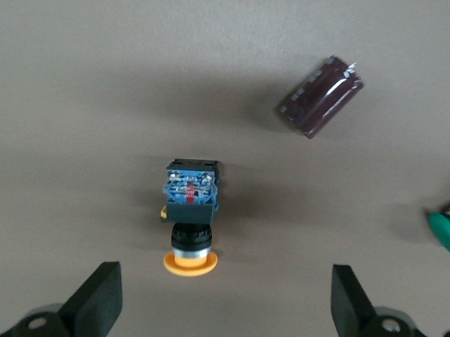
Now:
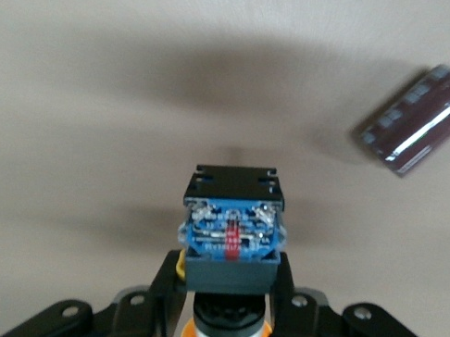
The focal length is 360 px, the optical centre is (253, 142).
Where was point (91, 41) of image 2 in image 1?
[88, 46]
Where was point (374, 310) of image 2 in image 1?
on the gripper
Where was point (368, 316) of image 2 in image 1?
on the gripper
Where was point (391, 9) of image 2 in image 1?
[298, 19]
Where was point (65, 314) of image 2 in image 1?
on the gripper
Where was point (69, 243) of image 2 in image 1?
[71, 199]
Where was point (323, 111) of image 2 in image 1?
[255, 93]
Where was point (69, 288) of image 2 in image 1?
[71, 236]
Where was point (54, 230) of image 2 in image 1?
[60, 189]
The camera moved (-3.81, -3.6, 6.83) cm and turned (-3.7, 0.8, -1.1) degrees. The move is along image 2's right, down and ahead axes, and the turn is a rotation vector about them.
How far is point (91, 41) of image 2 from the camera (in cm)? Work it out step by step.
In image 1: (88, 46)
Lens distortion: small
With the camera's turn undone = (88, 46) rotated by (3.7, -0.8, 1.1) degrees = (81, 17)
Shift in y = 17 − 41 = -24 px
Pixels from centre = 17 − 142 = -125 px
Depth = (focal length × move down − pixels from centre × move ahead) / shift = (360 × (-3.6) − (-125) × 6.83) / (-24) = (-1296 − (-853.75)) / (-24) = -442.25 / (-24) = 18.4 cm
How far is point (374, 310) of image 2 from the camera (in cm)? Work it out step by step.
In image 1: it moves with the camera, so can't triangulate
Depth by eye ≈ 10.9 cm
